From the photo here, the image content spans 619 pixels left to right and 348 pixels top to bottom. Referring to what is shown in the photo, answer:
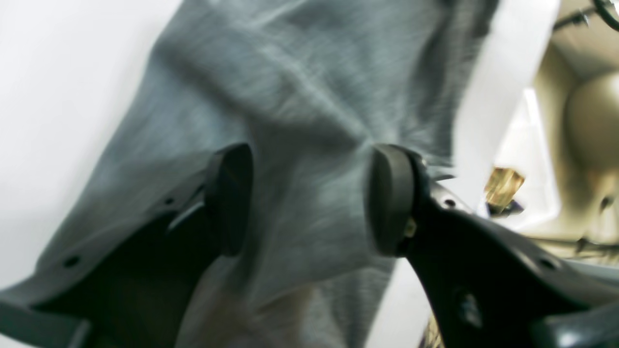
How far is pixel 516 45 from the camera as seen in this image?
0.257 m

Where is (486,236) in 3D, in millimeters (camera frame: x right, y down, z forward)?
(41, 14, 62)

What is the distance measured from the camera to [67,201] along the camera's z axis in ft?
0.469

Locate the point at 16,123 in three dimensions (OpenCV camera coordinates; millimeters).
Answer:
(-157, -28, 134)

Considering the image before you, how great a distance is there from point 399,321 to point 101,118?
0.240 meters

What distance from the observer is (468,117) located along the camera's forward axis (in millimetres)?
238

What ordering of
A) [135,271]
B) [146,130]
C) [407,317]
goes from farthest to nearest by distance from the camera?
[407,317] > [146,130] > [135,271]

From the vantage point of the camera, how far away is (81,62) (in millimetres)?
143

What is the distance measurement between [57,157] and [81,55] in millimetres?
57

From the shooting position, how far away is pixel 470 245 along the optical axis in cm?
6.6

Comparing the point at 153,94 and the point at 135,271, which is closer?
the point at 135,271

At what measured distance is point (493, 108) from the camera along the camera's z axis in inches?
9.75

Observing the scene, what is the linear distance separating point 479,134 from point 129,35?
10.95 inches

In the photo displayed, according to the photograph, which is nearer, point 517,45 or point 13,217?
point 13,217

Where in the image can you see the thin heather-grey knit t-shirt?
(299, 97)

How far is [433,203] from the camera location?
0.078 m

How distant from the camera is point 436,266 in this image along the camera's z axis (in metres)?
0.078

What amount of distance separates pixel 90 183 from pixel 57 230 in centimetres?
3.4
